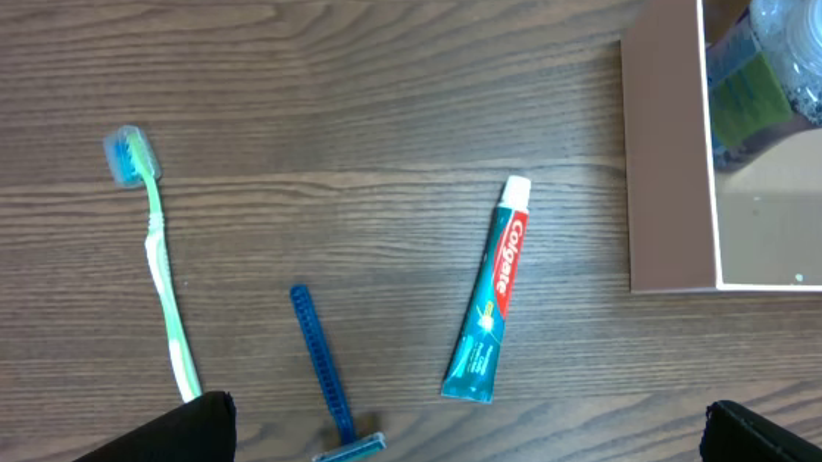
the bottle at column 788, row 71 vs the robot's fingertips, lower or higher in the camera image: higher
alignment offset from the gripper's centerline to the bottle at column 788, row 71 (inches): right by 6.3, then up by 1.8
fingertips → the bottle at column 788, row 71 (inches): 9.8
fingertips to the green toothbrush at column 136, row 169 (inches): 12.1
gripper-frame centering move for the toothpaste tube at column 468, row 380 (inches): left by 0.1, then down by 5.3
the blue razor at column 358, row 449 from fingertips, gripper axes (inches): left by 2.7, then down by 6.4, then forward by 5.2
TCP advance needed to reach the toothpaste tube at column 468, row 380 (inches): 6.4
